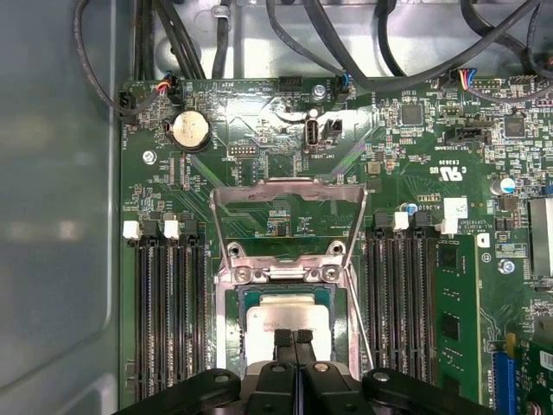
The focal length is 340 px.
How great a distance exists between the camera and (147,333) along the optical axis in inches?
7.17

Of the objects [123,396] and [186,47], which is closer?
[123,396]

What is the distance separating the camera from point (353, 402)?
0.09 meters

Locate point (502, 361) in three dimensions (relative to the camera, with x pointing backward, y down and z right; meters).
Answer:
(-0.177, 0.079, 0.119)

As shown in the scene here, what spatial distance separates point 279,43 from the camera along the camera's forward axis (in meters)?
0.21

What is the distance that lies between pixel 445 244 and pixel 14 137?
0.19m

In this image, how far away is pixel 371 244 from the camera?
0.18 m

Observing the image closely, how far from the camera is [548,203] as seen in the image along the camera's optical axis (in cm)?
17.7

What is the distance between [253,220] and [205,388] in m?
0.10

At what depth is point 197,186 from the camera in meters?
0.19

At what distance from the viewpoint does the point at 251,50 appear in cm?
20.8

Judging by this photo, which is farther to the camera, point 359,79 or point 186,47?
point 186,47

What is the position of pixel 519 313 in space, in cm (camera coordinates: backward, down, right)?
(-18.4, 5.6, 13.3)

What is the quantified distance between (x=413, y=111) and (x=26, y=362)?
0.691ft

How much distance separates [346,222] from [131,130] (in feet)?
0.42

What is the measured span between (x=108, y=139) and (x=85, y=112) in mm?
24

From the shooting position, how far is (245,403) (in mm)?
99

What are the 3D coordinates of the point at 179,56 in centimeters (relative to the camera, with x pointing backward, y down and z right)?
(-20.3, -9.2, -5.7)

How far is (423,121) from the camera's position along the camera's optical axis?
0.19 meters

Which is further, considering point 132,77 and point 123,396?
point 132,77

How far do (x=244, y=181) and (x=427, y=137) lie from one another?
0.344ft
